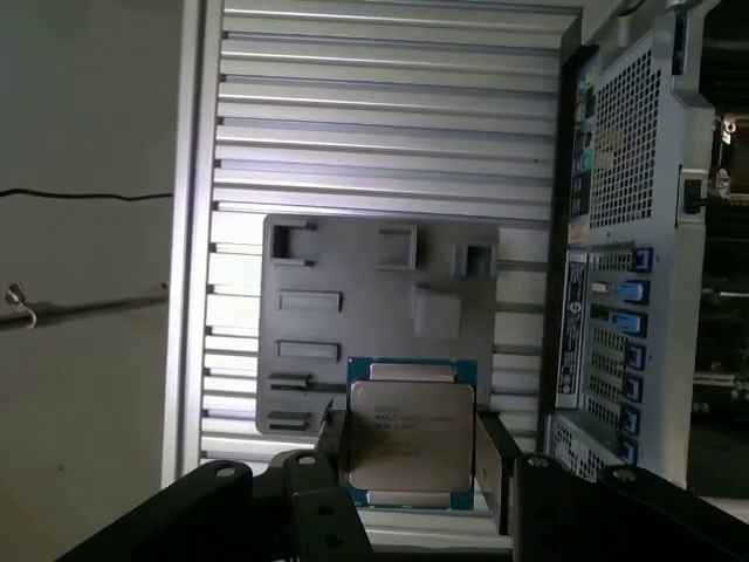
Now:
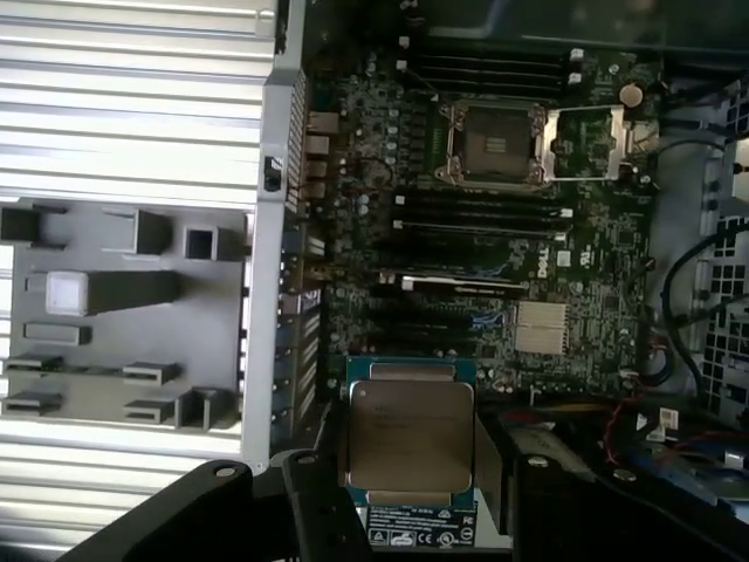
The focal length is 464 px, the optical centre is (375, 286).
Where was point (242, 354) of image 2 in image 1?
[494, 369]
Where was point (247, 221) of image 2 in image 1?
[499, 235]
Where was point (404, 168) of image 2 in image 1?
hidden
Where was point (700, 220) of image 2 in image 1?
out of view
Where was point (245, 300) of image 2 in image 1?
[499, 314]
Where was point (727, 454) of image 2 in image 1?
out of view
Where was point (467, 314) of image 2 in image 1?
[732, 325]
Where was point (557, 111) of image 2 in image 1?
out of view
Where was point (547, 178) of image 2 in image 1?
out of view
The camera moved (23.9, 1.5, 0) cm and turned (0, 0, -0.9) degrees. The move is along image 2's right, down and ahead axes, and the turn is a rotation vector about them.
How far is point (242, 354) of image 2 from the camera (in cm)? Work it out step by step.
Same point in image 1: (494, 369)
Lens distortion: small
Corrected for the turn = (494, 369) rotated by (0, 0, 0.9) degrees = (493, 371)
Parallax in x = 493 - 242 = 251 px
Pixels from centre = 493 - 375 = 118 px
Depth = (focal length * move right - pixels from centre * move ahead) / parallax = (464 * 23.9 - 118 * 0) / 251 = (11089.6 - 0) / 251 = 11089.6 / 251 = 44.2 cm
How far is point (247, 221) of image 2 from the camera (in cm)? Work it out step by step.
Same point in image 1: (499, 235)
Lens distortion: small
Corrected for the turn = (499, 235) rotated by (0, 0, 0.9) degrees = (500, 237)
Parallax in x = 500 - 247 = 253 px
Pixels from centre = 500 - 375 = 125 px
Depth = (focal length * move right - pixels from centre * move ahead) / parallax = (464 * 23.9 - 125 * 0) / 253 = (11089.6 - 0) / 253 = 11089.6 / 253 = 43.8 cm
